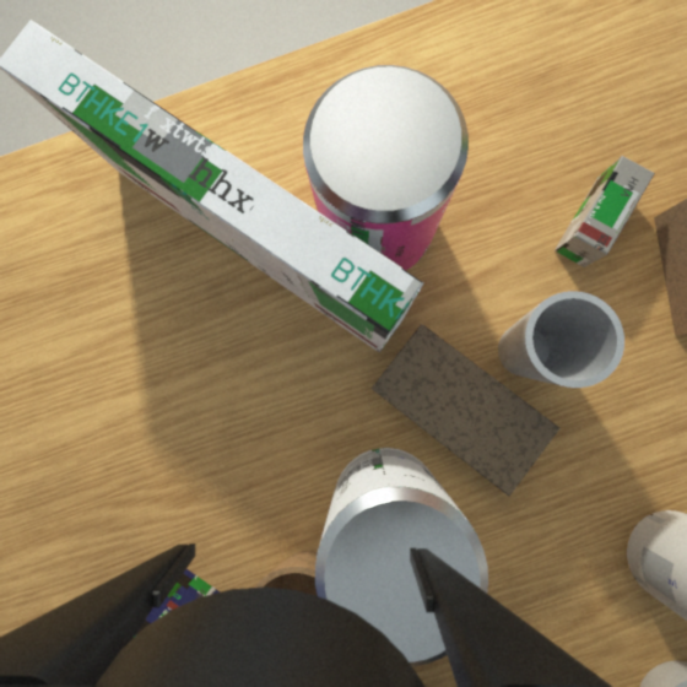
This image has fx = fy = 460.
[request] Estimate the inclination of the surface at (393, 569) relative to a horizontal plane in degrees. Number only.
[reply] 0
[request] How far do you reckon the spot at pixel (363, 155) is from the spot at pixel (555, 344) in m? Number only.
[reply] 0.170
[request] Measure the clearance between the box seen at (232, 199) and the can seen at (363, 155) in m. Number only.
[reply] 0.006
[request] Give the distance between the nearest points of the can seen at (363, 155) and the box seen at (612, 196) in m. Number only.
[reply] 0.081
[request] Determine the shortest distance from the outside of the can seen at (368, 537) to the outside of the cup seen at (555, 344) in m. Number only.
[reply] 0.074
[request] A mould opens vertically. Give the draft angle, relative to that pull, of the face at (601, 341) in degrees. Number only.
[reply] 5
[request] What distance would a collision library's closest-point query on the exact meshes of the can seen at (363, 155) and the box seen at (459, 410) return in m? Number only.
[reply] 0.037
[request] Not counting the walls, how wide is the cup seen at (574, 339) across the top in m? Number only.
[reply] 0.041
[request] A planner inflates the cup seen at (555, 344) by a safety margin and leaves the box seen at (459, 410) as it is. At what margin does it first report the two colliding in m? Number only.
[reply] 0.011
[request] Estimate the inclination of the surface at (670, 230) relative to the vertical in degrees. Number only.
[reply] 0
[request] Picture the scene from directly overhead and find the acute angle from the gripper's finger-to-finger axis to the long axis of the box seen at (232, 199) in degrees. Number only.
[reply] 34
